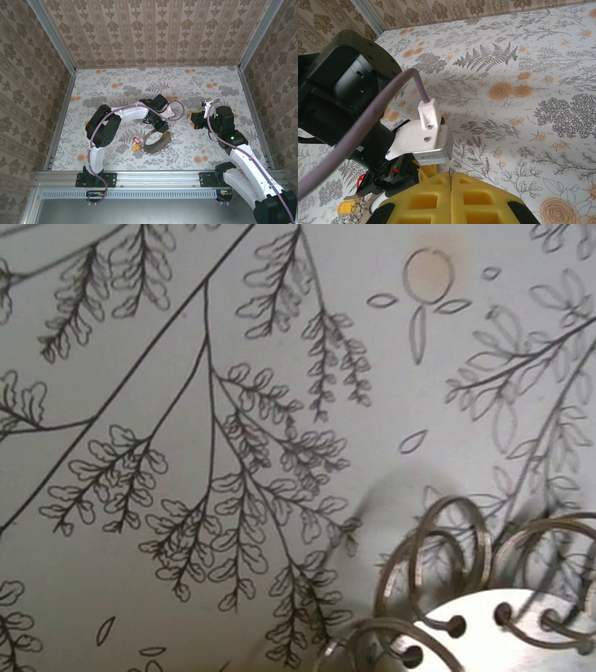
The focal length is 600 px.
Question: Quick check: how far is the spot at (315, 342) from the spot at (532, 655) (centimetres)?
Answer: That's roughly 7.1 cm.

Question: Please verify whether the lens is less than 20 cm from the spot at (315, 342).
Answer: yes

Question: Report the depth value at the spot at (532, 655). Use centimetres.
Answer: 10.8 cm.

